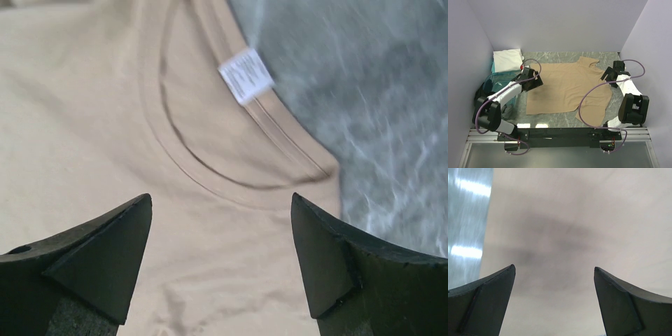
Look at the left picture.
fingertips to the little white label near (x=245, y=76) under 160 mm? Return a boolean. True
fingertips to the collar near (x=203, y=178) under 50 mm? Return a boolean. False
